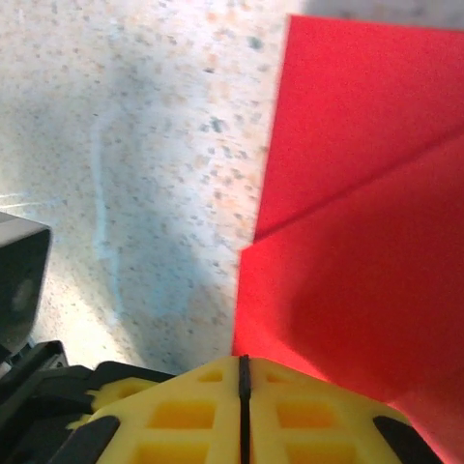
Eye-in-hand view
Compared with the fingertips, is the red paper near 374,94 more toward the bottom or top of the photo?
top
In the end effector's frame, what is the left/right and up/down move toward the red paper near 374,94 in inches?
right: 1.0 and up: 2.5
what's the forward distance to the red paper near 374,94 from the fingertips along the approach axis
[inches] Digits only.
0.5
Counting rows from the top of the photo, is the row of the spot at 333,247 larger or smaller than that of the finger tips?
smaller
